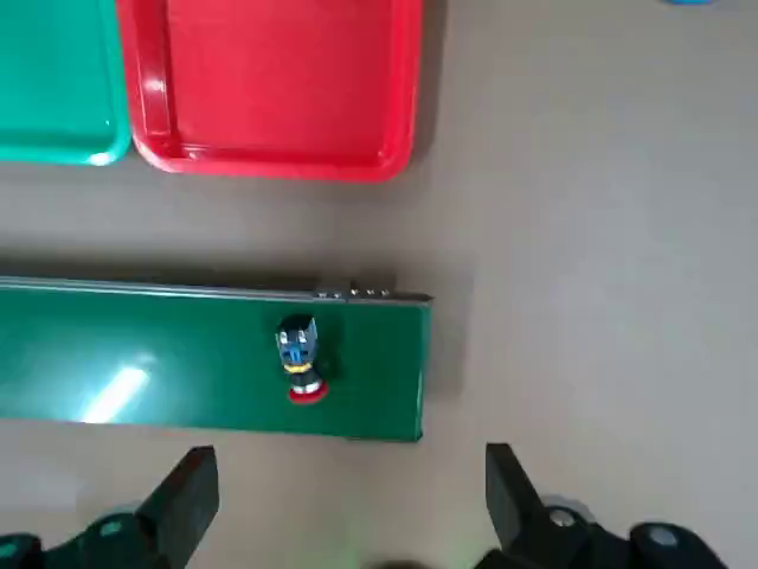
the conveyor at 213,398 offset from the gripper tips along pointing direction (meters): 0.313
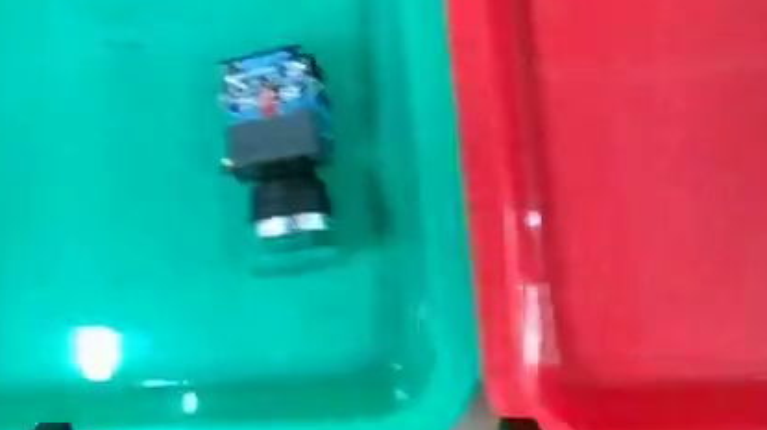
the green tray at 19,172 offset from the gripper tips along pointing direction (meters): 0.148
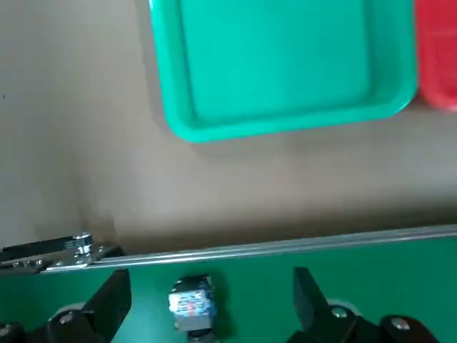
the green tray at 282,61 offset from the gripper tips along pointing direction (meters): 0.181
